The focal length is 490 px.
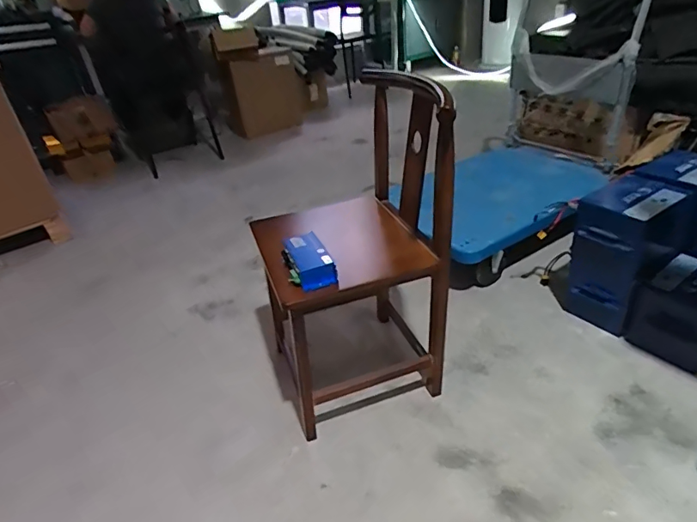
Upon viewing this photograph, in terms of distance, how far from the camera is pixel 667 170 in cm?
142.5

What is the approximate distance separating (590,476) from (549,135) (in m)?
1.842

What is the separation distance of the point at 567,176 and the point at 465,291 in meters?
0.638

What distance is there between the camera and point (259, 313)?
1645 mm

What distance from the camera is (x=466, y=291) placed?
164.7 centimetres

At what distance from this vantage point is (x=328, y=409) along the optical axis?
124.6 centimetres

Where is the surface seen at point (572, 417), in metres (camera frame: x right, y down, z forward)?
(0.533, 0.373, 1.140)

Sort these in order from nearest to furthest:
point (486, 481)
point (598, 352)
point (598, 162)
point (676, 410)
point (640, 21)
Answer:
point (486, 481) → point (676, 410) → point (598, 352) → point (640, 21) → point (598, 162)

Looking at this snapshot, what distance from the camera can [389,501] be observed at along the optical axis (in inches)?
39.91

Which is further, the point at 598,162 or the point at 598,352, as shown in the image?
the point at 598,162

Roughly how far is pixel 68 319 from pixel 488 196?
1432 millimetres

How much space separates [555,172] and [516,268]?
1.482ft

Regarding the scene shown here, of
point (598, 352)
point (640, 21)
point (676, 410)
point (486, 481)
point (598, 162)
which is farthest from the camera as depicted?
point (598, 162)

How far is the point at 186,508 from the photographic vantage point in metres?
1.060

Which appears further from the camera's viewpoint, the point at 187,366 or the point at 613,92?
the point at 613,92

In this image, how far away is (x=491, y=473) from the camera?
3.405 ft

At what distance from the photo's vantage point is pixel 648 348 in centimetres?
130.3

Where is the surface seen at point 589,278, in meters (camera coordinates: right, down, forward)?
(0.683, 0.050, 1.361)

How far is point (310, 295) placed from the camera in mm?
1000

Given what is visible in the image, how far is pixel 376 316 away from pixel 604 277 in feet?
2.203

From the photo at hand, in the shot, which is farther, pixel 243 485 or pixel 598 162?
pixel 598 162

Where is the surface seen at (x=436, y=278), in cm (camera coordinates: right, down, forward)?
(20.5, 4.1, 112.9)

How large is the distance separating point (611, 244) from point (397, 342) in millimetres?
634
